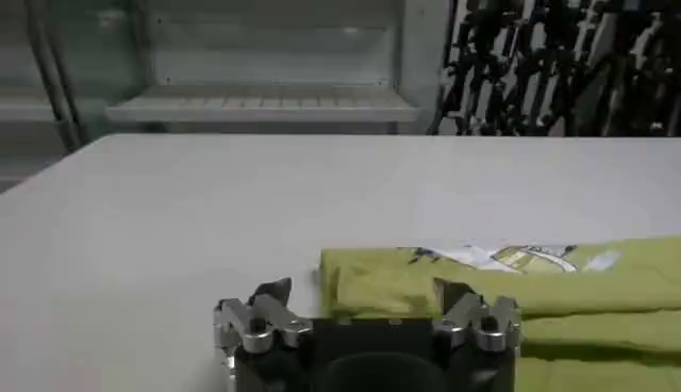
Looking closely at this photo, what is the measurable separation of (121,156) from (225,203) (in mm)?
226

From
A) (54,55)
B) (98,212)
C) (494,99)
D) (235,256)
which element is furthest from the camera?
(494,99)

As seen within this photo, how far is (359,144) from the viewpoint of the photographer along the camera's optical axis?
572mm

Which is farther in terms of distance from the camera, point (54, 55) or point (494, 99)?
point (494, 99)

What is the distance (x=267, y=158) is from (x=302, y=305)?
29.9cm

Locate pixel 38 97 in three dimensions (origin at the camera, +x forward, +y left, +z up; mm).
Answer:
(1035, 899, 306)

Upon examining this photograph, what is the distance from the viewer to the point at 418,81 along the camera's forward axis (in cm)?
107.2

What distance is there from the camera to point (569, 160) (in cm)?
54.6

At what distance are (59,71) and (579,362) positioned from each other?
1.093m

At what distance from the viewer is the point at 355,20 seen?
1.265 metres

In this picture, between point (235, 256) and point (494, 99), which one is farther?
point (494, 99)

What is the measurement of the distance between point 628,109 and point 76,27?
1774 mm

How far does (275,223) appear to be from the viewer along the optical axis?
0.347 m

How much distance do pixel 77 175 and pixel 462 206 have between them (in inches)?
18.26

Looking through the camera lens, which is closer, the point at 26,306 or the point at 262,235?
the point at 26,306

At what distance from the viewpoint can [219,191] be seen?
405 mm

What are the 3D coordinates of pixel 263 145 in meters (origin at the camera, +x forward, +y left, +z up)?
(0.550, 0.123, 0.086)

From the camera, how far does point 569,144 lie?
620 mm

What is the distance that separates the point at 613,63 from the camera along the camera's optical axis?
1264 mm

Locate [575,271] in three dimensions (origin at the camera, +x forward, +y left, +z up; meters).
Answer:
(0.284, -0.190, -0.057)

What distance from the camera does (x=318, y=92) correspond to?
1241mm

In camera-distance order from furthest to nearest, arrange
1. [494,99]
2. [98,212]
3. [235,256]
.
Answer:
[494,99]
[98,212]
[235,256]

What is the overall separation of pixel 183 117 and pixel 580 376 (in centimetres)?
105.3
